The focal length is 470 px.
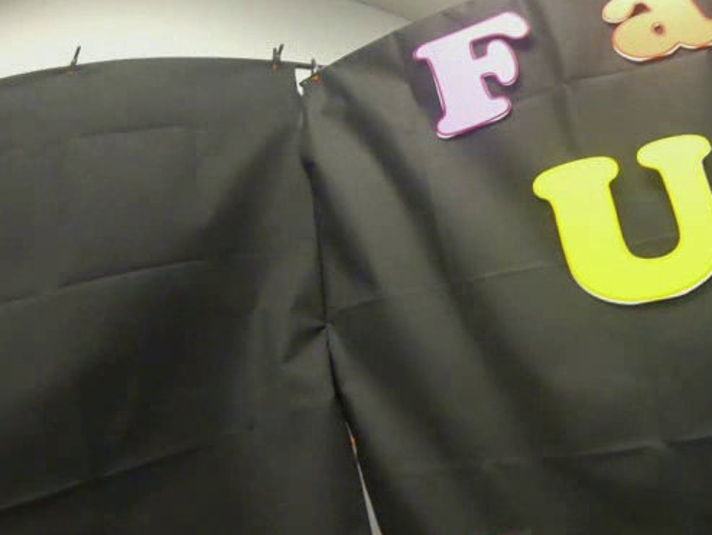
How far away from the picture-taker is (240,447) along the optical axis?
31.75 inches

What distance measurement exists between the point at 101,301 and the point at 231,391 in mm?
319

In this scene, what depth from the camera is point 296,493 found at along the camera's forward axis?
80.3cm

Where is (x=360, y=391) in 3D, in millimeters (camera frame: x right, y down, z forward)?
(4, 285, 936)

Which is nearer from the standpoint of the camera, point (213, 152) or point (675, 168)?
point (675, 168)

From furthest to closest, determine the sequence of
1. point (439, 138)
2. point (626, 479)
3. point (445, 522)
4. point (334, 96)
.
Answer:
point (334, 96) → point (439, 138) → point (445, 522) → point (626, 479)

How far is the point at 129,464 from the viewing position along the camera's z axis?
0.69 m

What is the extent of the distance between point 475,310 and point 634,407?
1.192ft

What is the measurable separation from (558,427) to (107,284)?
88.8 cm

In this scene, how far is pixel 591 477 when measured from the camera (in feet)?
2.25

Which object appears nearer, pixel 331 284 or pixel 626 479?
pixel 626 479

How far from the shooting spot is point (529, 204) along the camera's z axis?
86.1cm

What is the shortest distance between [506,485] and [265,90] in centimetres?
126.6

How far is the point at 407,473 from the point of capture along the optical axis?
849 millimetres

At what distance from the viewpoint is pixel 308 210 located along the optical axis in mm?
1133

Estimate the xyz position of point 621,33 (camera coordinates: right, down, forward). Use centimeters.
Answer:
(48.2, -60.8, 77.4)

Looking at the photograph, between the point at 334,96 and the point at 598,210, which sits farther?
the point at 334,96

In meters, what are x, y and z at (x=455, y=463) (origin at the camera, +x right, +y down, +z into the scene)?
(0.183, 0.435, 0.831)

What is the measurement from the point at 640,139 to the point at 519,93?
0.939ft

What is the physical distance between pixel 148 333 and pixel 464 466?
26.50 inches

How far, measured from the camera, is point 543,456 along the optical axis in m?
0.75

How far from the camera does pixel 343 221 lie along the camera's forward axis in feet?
3.50

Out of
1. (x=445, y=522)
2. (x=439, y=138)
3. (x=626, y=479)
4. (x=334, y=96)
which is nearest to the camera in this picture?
(x=626, y=479)
